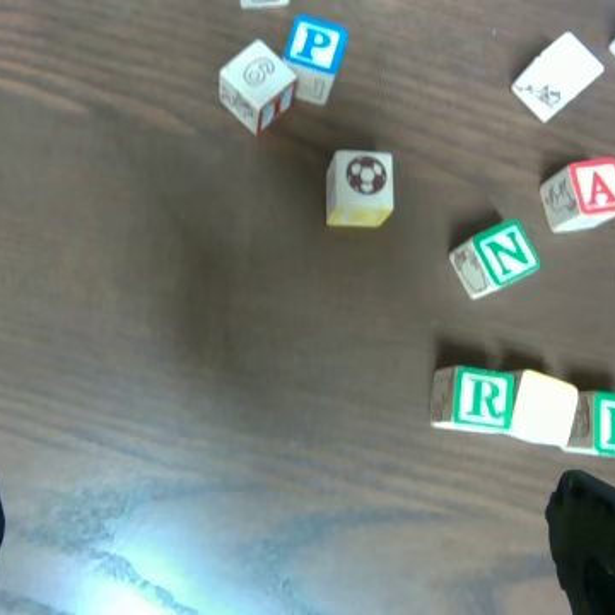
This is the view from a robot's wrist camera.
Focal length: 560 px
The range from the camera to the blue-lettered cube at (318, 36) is 0.296 metres.
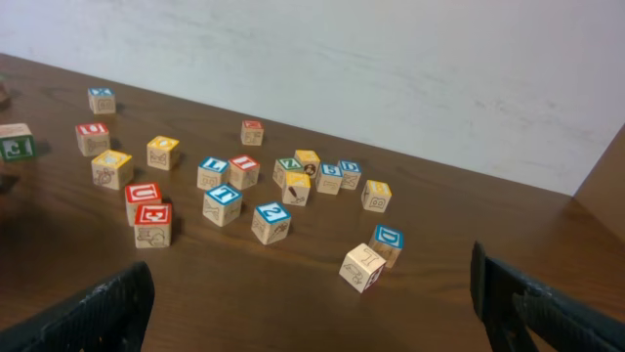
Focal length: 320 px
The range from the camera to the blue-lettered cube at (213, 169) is 0.380 metres.
